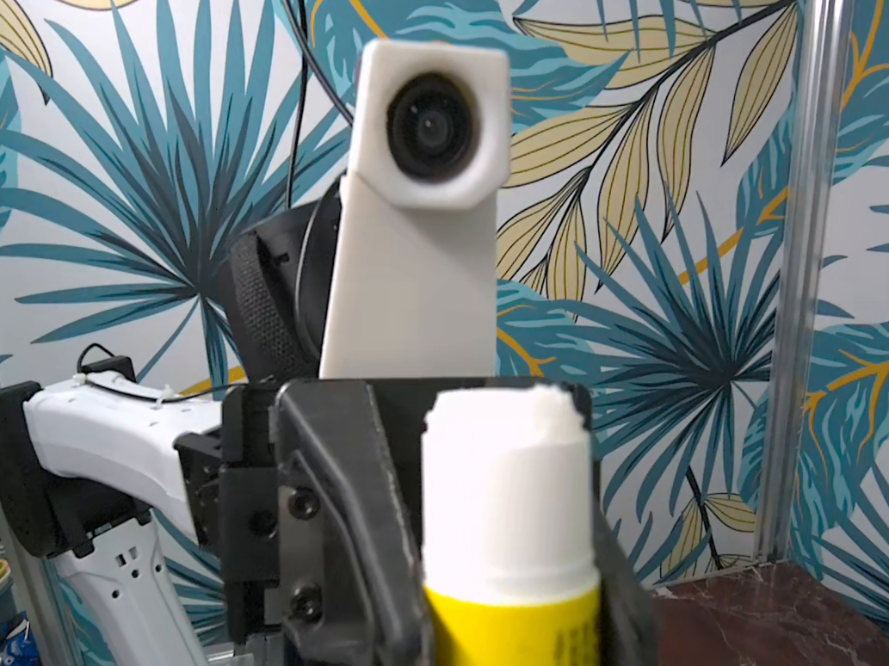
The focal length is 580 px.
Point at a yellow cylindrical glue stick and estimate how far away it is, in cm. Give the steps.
Position in the image: (511, 579)
Edge pixels: (435, 658), (598, 657)
Size in the image = sqrt((598 - 435)^2 + (658 - 657)^2) = 163 px
True size ≈ 2.1 cm
Distance from the camera = focal length * true size / size in the image = 580 * 2.1 / 163 = 7.5 cm
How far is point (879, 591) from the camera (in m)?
0.743
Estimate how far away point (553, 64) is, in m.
0.650
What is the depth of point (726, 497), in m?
0.889
